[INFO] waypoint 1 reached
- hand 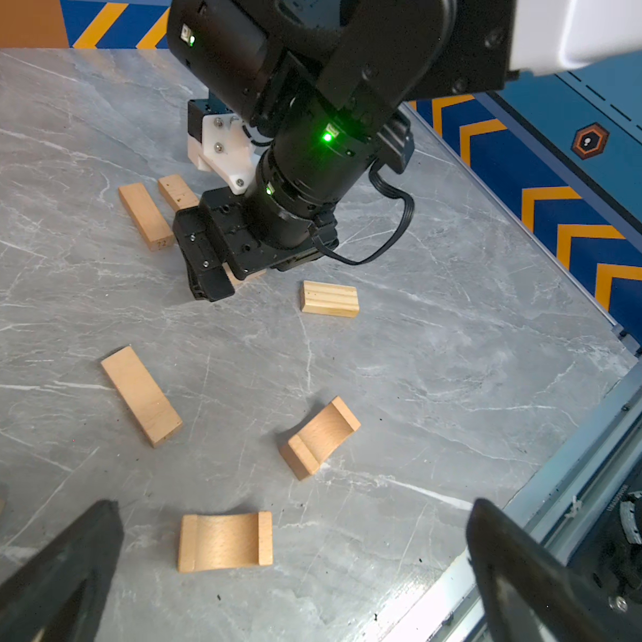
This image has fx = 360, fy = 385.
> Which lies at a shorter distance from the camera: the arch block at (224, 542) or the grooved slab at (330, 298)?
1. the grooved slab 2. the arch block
2.
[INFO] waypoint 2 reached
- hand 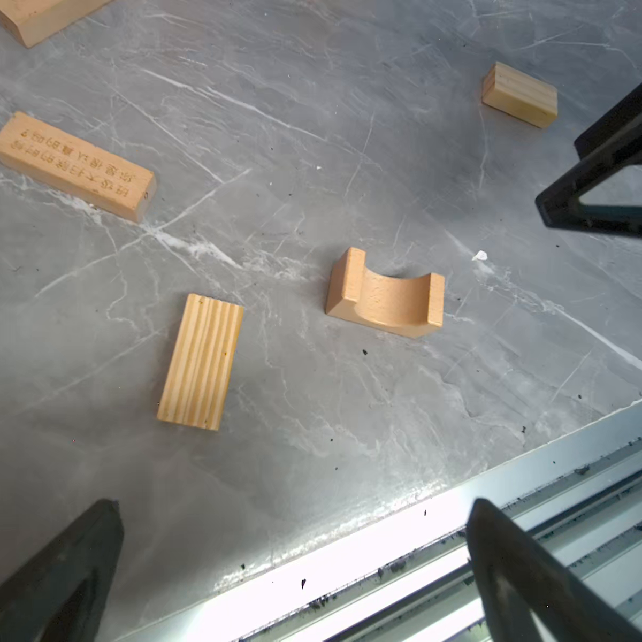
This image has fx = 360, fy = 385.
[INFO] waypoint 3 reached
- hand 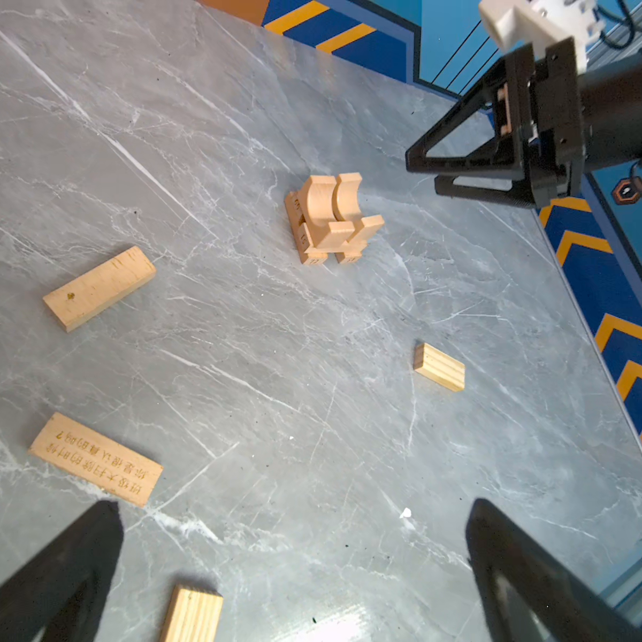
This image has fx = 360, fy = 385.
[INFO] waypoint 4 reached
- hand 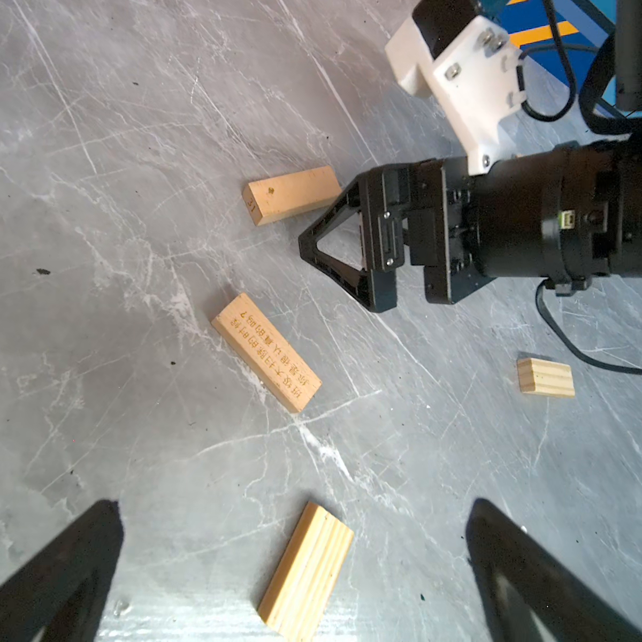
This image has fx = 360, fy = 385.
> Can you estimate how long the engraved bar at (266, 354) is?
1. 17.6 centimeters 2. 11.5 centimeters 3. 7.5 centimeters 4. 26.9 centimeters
3.
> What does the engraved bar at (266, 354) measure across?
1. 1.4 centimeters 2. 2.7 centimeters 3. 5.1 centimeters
2.
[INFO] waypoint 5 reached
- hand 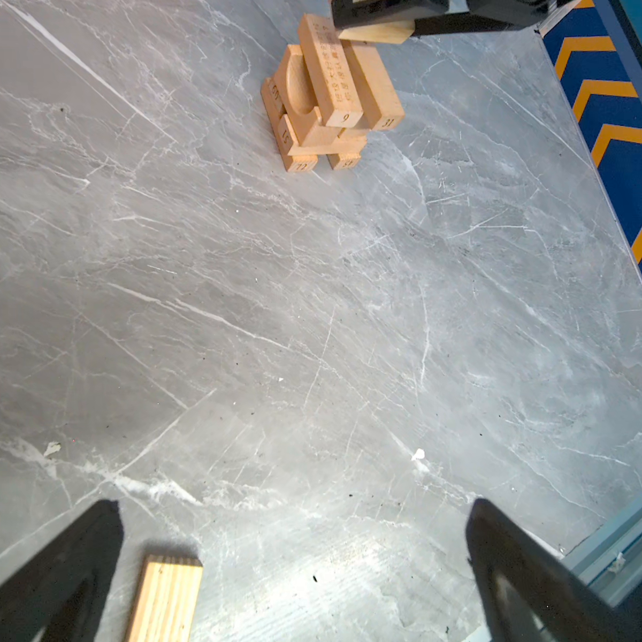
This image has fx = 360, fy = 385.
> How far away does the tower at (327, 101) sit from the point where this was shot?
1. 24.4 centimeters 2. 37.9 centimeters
1.
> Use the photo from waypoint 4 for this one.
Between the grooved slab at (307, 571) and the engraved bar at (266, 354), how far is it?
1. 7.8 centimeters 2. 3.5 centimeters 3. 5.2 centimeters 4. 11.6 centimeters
4.
